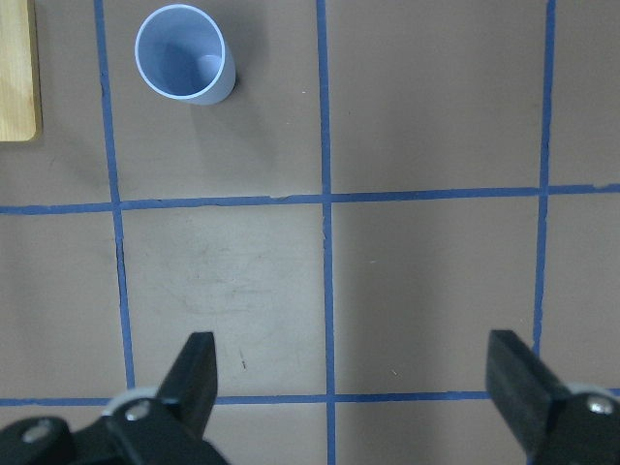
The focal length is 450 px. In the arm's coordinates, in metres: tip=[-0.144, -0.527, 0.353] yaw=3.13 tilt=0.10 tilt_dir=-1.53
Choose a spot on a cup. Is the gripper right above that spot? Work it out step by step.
Cup: pixel (184, 67)
Spot straight below the gripper: (337, 231)
Error right in the picture ≈ -0.160 m
Error up in the picture ≈ 0.177 m
Picture right, in the arm's axes = (cos(yaw), sin(yaw)) = (cos(3.13), sin(3.13)) = (-1.000, 0.012)
Picture up, in the arm's axes = (-sin(yaw), cos(yaw)) = (-0.012, -1.000)
Move = error right × picture right + error up × picture up = -0.160 × (-1.000, 0.012) + 0.177 × (-0.012, -1.000) = (0.158, -0.179) m
Goal = tip + move = (-0.144, -0.527) + (0.158, -0.179) = (0.014, -0.706) m
Distance to move = √(0.158² + (-0.179)²) = 0.239 m
Lined up (within 0.02 m)? 0.239 ≥ 0.02, so no
